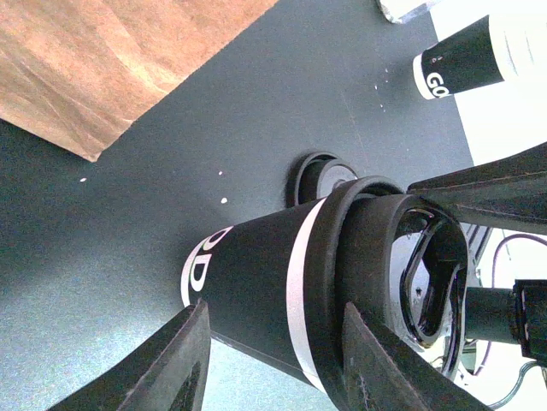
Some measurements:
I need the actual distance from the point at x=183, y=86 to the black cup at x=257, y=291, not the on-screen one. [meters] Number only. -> 0.139
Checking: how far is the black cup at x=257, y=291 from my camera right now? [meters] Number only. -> 0.120
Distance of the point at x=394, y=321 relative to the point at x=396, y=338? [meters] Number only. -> 0.028
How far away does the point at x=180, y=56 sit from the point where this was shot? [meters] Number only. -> 0.081
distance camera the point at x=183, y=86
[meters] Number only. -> 0.200
